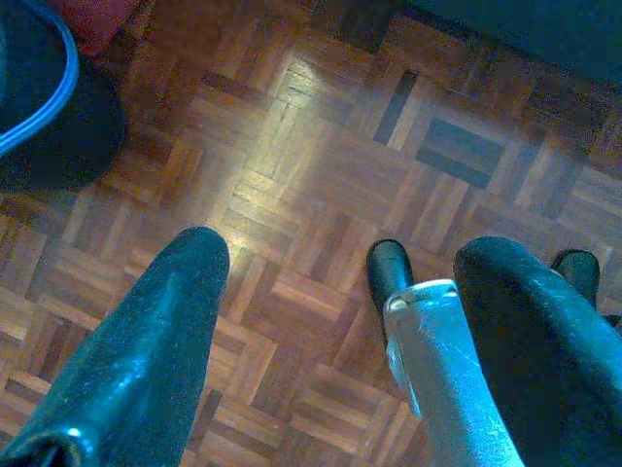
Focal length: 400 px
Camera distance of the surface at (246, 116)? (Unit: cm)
about 64.6 centimeters

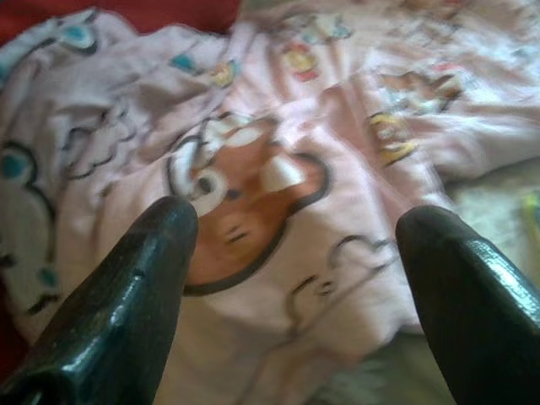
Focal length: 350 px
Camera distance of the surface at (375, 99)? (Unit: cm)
about 45.5 centimeters

